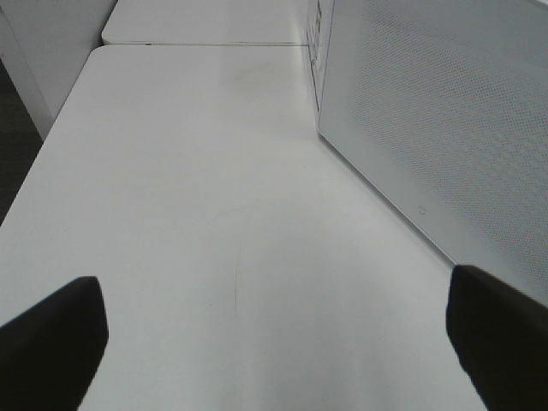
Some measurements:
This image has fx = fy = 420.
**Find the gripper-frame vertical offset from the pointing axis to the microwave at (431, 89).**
23 millimeters up.

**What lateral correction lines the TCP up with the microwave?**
135 millimeters right.

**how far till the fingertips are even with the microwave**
255 millimeters.

